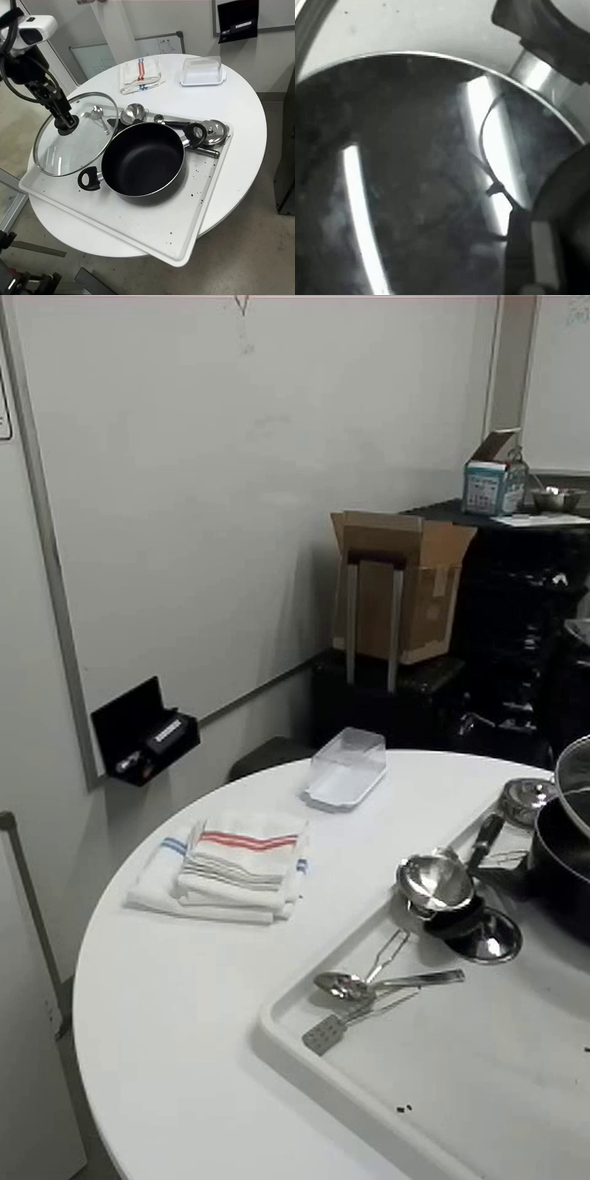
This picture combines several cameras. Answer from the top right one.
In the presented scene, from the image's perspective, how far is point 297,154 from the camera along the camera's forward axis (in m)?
0.234

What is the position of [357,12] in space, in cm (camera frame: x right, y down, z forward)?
(-5.8, -9.6, 46.2)

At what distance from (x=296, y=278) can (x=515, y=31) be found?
0.173m

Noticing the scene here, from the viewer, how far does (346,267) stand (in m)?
0.234

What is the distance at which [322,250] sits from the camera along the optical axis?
0.236 metres

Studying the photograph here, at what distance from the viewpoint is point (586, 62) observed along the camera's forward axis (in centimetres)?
32.0

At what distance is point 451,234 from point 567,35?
0.142 metres

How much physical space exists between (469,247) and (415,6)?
0.870 feet

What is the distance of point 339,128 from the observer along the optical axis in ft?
0.761

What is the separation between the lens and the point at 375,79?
23.0cm

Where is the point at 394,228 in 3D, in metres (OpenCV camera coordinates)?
(-0.017, 0.030, 0.229)

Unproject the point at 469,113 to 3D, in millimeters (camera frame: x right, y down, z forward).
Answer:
(10, -12, 224)

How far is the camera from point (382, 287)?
0.231m

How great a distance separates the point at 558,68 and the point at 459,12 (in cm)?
13.8

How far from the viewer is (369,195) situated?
0.758 ft

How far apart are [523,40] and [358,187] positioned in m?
0.144

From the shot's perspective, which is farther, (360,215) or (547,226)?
(360,215)

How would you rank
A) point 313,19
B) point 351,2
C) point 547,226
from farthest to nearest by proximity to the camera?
1. point 351,2
2. point 313,19
3. point 547,226

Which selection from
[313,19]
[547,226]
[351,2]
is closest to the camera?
[547,226]

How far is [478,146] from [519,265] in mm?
83

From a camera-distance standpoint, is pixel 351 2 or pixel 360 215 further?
pixel 351 2

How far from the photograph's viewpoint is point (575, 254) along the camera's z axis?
0.153 m
